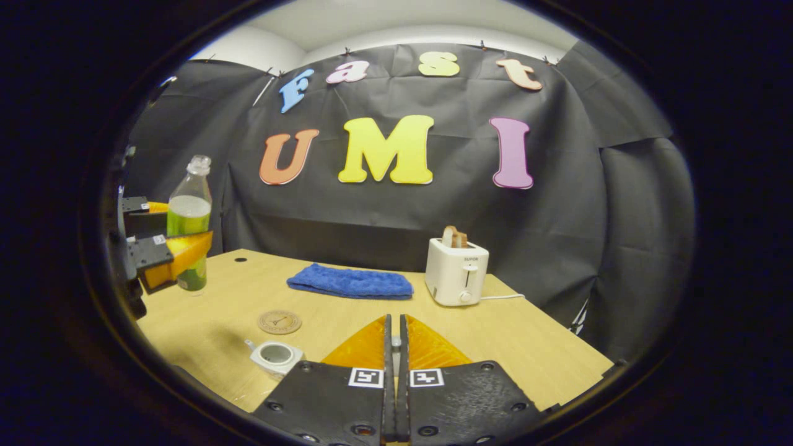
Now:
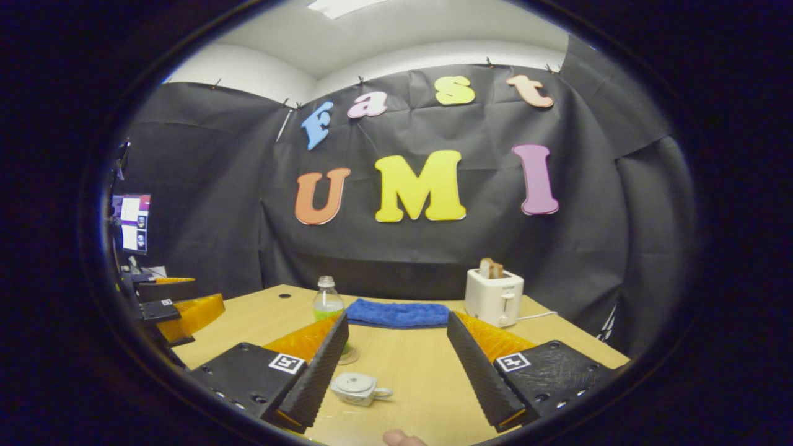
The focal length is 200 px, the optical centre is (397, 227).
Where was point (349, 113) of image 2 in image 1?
[328, 79]
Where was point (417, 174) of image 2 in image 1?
[386, 136]
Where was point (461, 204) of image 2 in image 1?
[429, 168]
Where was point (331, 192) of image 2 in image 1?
[297, 152]
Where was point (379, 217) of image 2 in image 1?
[342, 177]
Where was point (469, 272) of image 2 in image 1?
[431, 241]
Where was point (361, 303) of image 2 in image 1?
[315, 268]
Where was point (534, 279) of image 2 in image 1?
[501, 256]
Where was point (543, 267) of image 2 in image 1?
[511, 245]
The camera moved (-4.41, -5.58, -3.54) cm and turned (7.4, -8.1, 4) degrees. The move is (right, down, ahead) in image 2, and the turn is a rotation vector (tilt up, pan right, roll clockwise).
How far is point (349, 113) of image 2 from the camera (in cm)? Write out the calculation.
Match in image 1: (328, 79)
Lens distortion: too large to triangulate
Depth by eye ~ 93.2 cm
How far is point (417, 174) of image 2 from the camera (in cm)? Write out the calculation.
Match in image 1: (386, 136)
Lens distortion: too large to triangulate
Depth by eye ~ 76.0 cm
